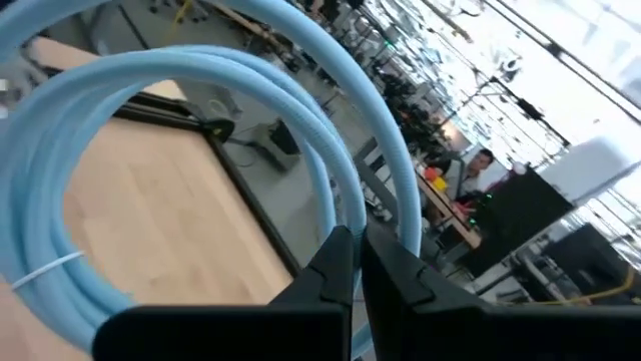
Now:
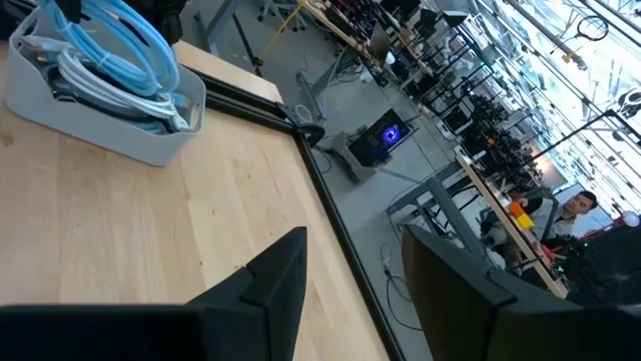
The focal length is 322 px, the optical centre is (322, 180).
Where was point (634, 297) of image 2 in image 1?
[528, 233]
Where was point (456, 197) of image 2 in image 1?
[378, 171]
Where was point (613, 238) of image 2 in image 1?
[509, 187]
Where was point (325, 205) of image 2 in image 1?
[245, 199]
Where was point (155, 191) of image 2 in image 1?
hidden
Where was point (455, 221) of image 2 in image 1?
[381, 194]
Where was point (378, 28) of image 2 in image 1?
hidden
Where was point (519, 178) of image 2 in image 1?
[430, 146]
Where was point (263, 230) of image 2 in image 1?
[179, 236]
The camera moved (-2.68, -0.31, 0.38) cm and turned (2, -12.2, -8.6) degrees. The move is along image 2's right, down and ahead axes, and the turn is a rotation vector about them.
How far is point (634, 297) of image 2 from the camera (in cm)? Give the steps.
In image 1: (528, 233)
Lens distortion: small
Corrected for the turn = (528, 233) rotated by (-2, 12.2, 8.6) degrees = (630, 298)
Parallax in x = 630 − 634 = -4 px, too small to triangulate
Depth by eye ≈ 218.3 cm
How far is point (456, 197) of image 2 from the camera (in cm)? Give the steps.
In image 1: (378, 171)
Lens distortion: small
Corrected for the turn = (378, 171) rotated by (-2, 12.2, 8.6) degrees = (452, 196)
Parallax in x = 452 − 456 = -4 px, too small to triangulate
Depth by eye ≈ 298.8 cm
